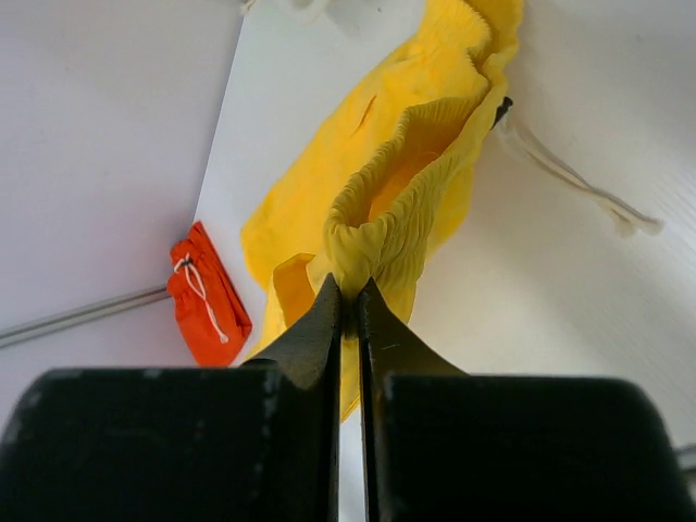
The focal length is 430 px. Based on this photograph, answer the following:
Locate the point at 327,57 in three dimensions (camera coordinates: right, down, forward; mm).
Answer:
(-26, -259, 538)

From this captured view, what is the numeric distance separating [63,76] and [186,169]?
9.34 inches

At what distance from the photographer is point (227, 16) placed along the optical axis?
59.0 cm

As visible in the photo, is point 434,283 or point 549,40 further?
point 434,283

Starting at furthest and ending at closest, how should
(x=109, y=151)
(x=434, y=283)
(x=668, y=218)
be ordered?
(x=109, y=151) → (x=434, y=283) → (x=668, y=218)

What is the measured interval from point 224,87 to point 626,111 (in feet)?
1.83

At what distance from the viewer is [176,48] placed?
0.58 meters

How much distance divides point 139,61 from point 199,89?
9.7 centimetres

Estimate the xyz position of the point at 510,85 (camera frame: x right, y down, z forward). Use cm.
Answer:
(14.6, -16.0, 38.2)

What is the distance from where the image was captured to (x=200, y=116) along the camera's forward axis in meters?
0.68

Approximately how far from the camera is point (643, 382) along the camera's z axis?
34.9cm

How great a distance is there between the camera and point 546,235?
383 mm

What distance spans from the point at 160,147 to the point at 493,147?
1.699 feet

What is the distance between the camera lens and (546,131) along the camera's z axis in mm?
367

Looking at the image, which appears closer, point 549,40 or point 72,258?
point 549,40

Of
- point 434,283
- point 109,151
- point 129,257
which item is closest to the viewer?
point 434,283

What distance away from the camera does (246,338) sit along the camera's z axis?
2.709 ft

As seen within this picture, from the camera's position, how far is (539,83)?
1.193ft

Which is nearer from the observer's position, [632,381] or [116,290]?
[632,381]

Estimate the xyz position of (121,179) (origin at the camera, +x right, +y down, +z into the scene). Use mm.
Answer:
(-360, -132, 677)

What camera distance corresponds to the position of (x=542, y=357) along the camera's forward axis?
0.41m

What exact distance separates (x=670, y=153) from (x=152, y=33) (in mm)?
580

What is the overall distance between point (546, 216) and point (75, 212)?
672 mm
